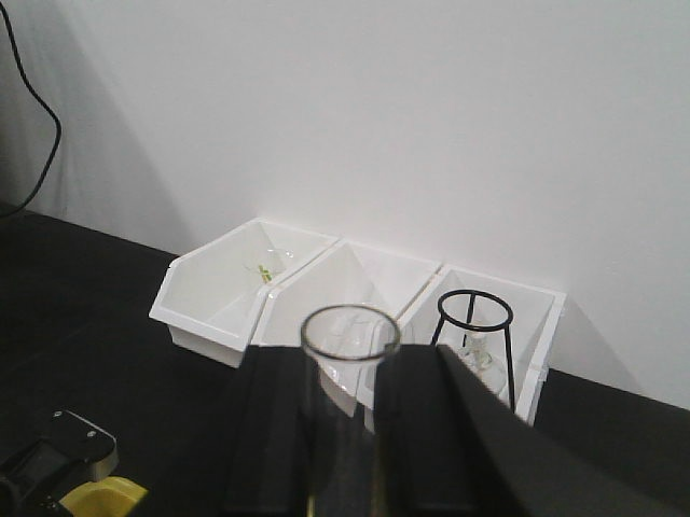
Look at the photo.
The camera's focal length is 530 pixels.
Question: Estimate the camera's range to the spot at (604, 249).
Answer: 62.0 cm

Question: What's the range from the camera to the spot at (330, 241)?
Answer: 78.5 cm

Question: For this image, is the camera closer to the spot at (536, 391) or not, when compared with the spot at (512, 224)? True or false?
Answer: true

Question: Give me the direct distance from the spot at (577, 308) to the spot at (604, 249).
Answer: 8.4 cm

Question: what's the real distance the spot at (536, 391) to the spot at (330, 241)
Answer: 36.3 cm

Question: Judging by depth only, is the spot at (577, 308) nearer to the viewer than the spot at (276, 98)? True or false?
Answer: true

